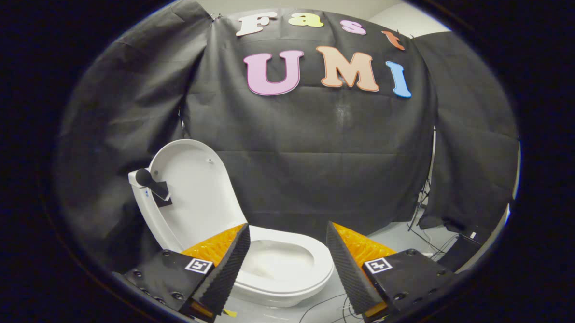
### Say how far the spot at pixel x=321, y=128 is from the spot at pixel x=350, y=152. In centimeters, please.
20.2 cm

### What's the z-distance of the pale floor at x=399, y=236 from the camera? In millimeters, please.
824 mm

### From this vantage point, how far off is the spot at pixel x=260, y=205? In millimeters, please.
831 mm

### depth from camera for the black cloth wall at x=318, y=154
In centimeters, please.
76.2 cm

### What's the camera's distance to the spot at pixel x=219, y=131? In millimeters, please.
759 mm

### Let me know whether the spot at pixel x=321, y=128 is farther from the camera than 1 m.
No

